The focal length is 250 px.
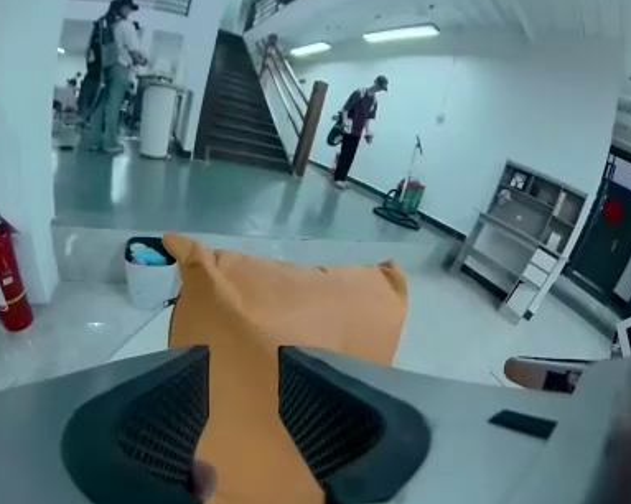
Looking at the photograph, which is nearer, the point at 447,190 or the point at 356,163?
the point at 447,190

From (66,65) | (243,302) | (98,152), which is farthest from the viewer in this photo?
(66,65)

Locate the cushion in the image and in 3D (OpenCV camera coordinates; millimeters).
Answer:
(285,312), at (-27, 57, 235)

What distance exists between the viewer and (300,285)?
274 mm

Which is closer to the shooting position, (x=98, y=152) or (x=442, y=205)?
(x=98, y=152)

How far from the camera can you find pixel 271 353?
188 mm

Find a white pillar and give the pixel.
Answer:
[20, 58]

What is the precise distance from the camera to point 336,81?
4.191 metres

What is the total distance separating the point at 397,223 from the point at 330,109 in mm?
3020

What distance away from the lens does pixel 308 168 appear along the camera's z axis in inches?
161.32

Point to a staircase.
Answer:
(246, 112)

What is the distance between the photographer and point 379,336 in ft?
1.053

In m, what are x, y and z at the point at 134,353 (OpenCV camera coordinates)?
(-0.248, 0.155, 0.286)

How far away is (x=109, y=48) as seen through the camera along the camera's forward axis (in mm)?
1246

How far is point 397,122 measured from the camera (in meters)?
3.410

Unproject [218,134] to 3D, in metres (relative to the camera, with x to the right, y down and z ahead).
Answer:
(-1.156, -1.477, 2.722)

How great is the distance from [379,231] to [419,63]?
2754 mm

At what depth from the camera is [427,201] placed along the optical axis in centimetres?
323.1

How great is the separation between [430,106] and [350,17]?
71.74 inches

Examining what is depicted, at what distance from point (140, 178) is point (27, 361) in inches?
52.93
